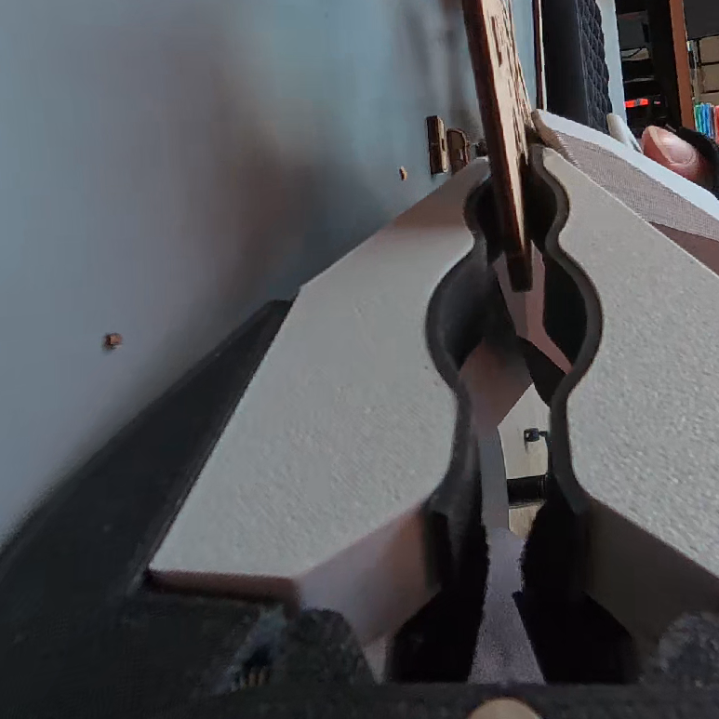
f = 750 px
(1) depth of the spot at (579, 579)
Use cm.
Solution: 7.8cm
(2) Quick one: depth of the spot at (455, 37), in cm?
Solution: 21.0cm
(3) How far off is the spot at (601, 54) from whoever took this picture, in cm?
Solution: 39.2cm
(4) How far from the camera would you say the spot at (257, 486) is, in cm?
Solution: 7.9cm
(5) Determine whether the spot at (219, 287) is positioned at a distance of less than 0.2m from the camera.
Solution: yes
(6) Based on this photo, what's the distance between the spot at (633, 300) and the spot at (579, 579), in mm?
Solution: 34mm
